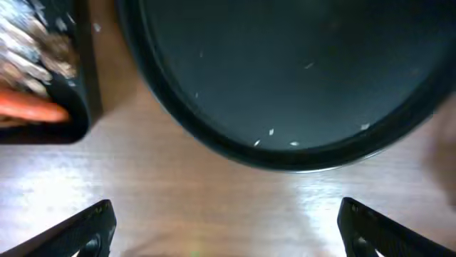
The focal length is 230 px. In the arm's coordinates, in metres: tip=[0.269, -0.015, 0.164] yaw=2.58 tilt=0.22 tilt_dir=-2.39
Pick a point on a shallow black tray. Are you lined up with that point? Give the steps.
Shallow black tray: pixel (76, 96)
Where the gripper would land: (220, 124)
Error right in the picture ≈ -0.148 m
Error up in the picture ≈ 0.031 m
Picture right, in the arm's axes = (cos(yaw), sin(yaw)) = (cos(2.58), sin(2.58)) = (-0.846, 0.533)
Picture up, in the arm's axes = (-sin(yaw), cos(yaw)) = (-0.533, -0.846)
Move = error right × picture right + error up × picture up = -0.148 × (-0.846, 0.533) + 0.031 × (-0.533, -0.846) = (0.109, -0.105) m
Goal = tip + move = (0.269, -0.015) + (0.109, -0.105) = (0.378, -0.120) m
Distance to move = √(0.109² + (-0.105)²) = 0.151 m
Lined up (within 0.02 m)? 0.151 ≥ 0.02, so no
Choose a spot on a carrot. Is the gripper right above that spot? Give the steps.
Carrot: pixel (24, 106)
Where the gripper would land: (220, 124)
Error right in the picture ≈ -0.182 m
Error up in the picture ≈ 0.023 m
Picture right, in the arm's axes = (cos(yaw), sin(yaw)) = (cos(2.58), sin(2.58)) = (-0.846, 0.533)
Picture up, in the arm's axes = (-sin(yaw), cos(yaw)) = (-0.533, -0.846)
Move = error right × picture right + error up × picture up = -0.182 × (-0.846, 0.533) + 0.023 × (-0.533, -0.846) = (0.142, -0.116) m
Goal = tip + move = (0.269, -0.015) + (0.142, -0.116) = (0.411, -0.131) m
Distance to move = √(0.142² + (-0.116)²) = 0.183 m
Lined up (within 0.02 m)? 0.183 ≥ 0.02, so no
